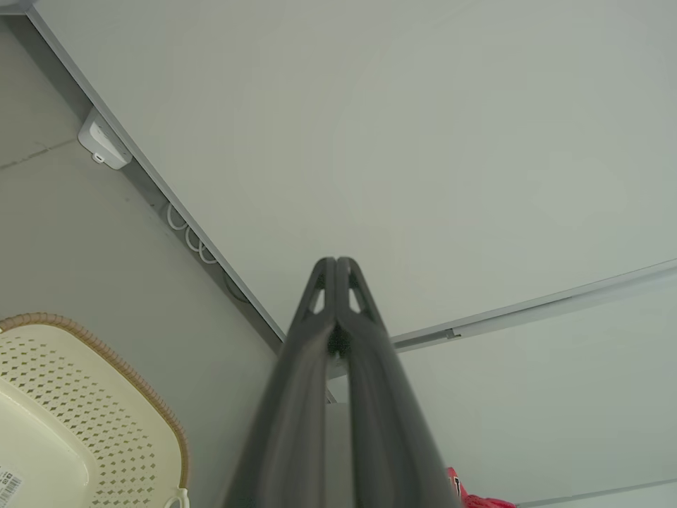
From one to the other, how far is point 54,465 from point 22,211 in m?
0.353

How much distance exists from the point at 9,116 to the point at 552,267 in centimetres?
105.0

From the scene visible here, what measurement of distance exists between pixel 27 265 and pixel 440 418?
113.4 centimetres

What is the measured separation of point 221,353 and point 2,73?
2.129ft

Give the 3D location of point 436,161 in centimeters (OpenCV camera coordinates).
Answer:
(18.1, -17.2, 63.7)

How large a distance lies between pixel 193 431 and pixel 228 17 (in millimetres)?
722

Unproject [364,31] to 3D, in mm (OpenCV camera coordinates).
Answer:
(39, -346, 521)

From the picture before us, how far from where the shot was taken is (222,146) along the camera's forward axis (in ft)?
2.099

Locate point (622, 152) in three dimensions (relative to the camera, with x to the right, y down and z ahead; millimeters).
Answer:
(519, -185, 605)

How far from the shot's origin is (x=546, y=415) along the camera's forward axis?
1095mm

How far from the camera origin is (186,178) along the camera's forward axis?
682 millimetres

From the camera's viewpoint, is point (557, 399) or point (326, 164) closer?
point (326, 164)

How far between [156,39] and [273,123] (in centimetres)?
22.1

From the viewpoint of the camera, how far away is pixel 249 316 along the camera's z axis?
0.956 m

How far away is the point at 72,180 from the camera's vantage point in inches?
23.19

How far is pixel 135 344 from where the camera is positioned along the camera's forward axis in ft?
1.992

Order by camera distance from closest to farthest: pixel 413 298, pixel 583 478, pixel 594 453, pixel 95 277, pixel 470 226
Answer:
1. pixel 95 277
2. pixel 470 226
3. pixel 413 298
4. pixel 594 453
5. pixel 583 478

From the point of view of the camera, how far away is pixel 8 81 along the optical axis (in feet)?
1.738

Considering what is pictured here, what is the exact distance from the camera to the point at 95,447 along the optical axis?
1.516ft

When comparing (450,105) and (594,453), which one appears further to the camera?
(594,453)

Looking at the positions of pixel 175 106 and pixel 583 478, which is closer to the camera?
pixel 175 106

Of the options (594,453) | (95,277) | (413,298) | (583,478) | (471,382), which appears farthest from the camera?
(583,478)

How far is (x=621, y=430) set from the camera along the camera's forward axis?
1.125 m
